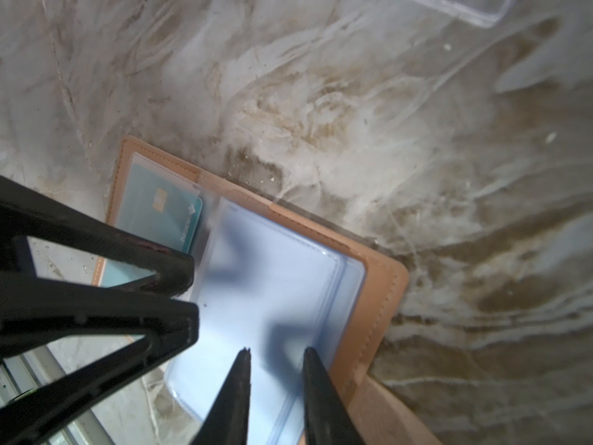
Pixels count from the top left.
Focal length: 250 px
Prompt: I want to know how far pixel (138, 102) is from the camera.
Response: Approximately 143 millimetres

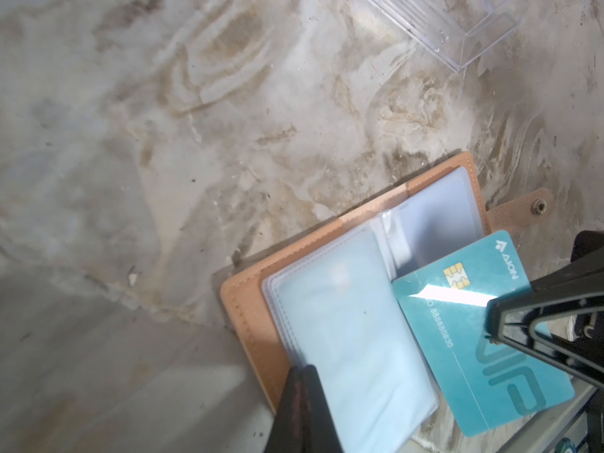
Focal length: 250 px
Prompt: I want to know how far pixel (511, 178) is from the camera.
Response: Approximately 186 millimetres

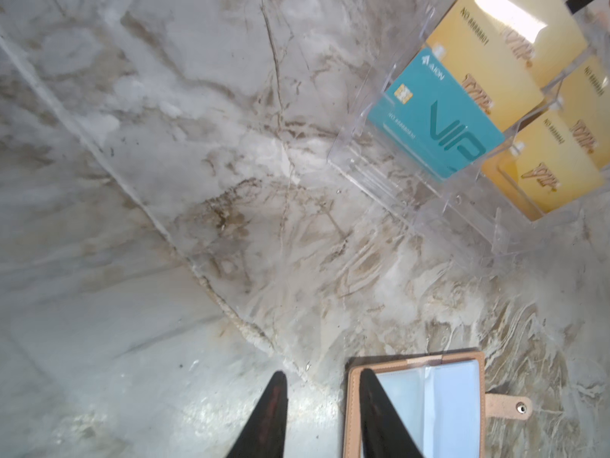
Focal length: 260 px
Prompt: I want to know how far pixel (88, 39) is from the camera.
Response: Approximately 159 millimetres

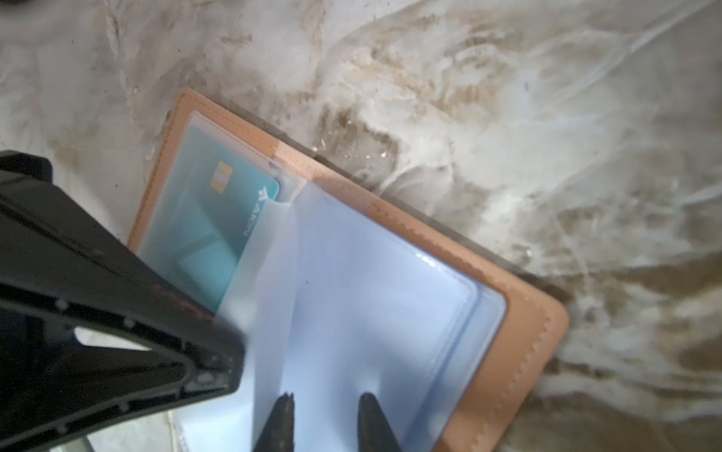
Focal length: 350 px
Prompt: I want to know how far pixel (717, 435) is from the camera.
Response: Approximately 83 millimetres

